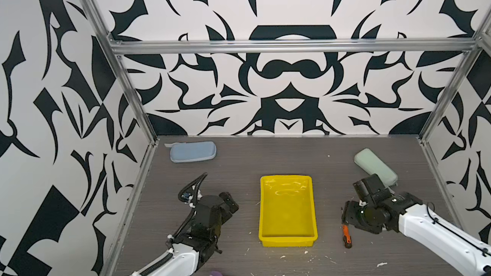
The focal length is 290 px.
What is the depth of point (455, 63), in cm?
101.9
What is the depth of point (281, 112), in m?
1.19
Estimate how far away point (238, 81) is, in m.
1.08
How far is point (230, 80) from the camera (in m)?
1.08
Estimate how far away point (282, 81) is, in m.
1.07
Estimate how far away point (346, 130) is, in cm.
126.6
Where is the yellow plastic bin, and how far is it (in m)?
(287, 217), 0.993 m
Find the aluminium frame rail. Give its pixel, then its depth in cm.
(114, 46), 93.9 cm
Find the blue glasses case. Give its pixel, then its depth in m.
(192, 151), 1.146 m
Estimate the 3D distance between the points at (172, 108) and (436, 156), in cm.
111.1
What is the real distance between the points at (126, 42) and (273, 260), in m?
0.87
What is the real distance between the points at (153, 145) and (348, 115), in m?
0.85
